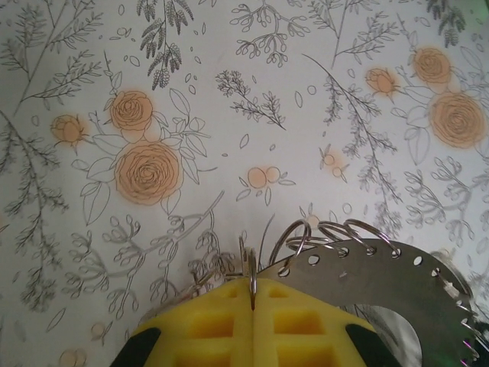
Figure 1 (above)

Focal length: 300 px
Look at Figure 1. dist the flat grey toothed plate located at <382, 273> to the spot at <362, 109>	115 millimetres
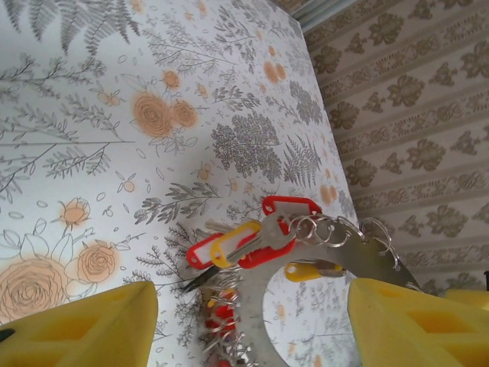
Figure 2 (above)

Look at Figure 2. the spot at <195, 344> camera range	258 millimetres
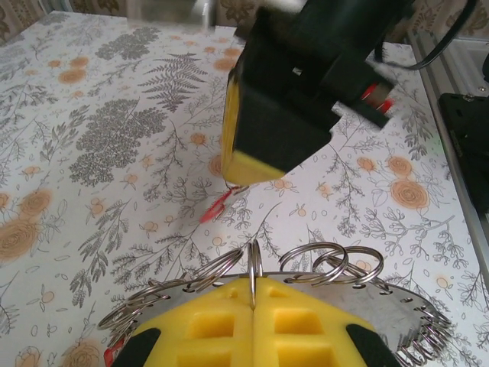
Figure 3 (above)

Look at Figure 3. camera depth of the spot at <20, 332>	230 millimetres
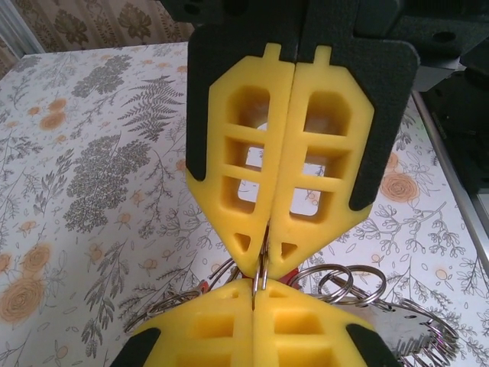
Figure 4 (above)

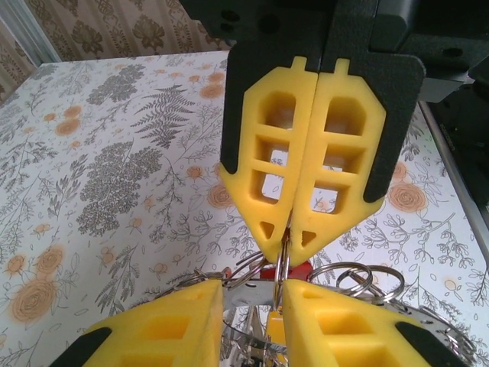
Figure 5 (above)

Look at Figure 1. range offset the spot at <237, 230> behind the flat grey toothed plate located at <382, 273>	56 millimetres
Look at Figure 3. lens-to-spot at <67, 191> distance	316 millimetres
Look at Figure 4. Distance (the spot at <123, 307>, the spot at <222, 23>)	275 millimetres
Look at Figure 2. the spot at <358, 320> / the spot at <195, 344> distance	215 millimetres
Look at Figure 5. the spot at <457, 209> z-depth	305 millimetres
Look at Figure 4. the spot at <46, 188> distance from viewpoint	374 millimetres
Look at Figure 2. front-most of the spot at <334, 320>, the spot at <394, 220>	the spot at <334, 320>
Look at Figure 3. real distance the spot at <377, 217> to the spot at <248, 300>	260 millimetres
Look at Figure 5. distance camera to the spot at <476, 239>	282 millimetres
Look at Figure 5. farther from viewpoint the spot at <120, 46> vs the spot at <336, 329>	the spot at <120, 46>
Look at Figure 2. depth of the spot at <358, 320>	85 millimetres
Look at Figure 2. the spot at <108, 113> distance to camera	249 millimetres
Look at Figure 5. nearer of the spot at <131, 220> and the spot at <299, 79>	the spot at <299, 79>
